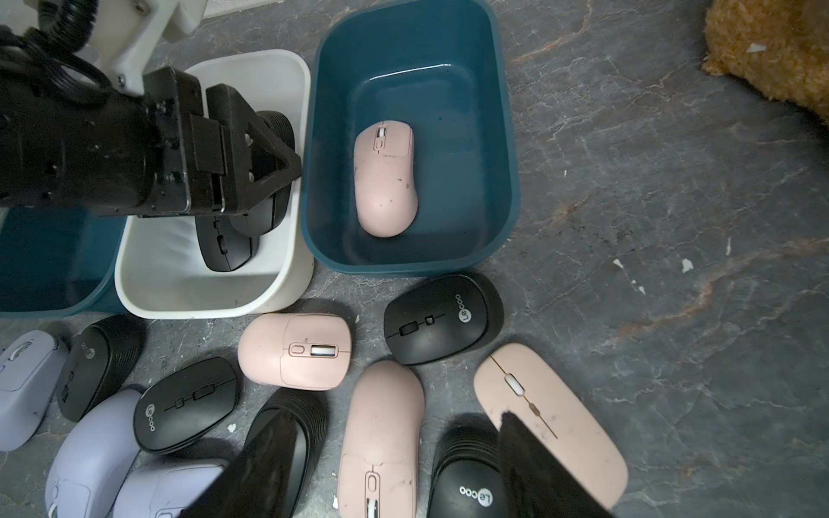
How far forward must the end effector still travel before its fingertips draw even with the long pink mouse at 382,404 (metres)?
0.086
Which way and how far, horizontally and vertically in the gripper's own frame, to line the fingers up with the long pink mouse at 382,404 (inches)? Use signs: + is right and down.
(-0.6, 3.9)
